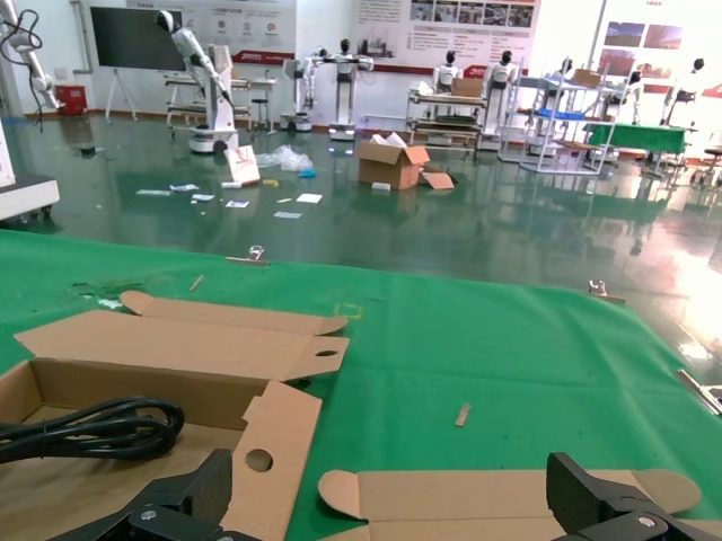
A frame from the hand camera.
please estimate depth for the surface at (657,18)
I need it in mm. approximately 4779 millimetres
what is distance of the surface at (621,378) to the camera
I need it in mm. approximately 508 millimetres
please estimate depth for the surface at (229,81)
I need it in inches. approximately 176 inches
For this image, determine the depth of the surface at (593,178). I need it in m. approximately 4.73 metres
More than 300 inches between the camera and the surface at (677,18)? no
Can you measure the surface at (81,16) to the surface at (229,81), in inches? approximately 101 inches
